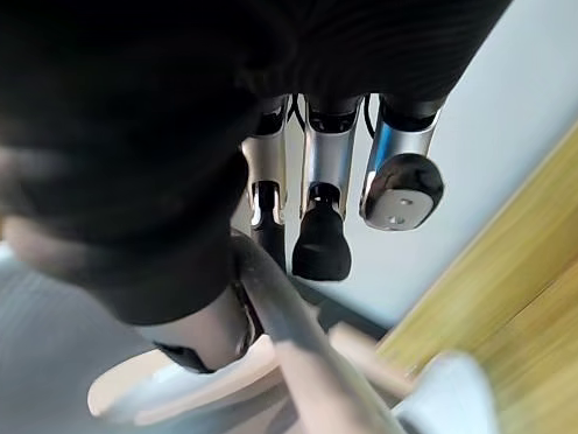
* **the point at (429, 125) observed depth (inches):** 4
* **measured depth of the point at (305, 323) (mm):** 86
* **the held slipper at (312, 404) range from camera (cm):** 7
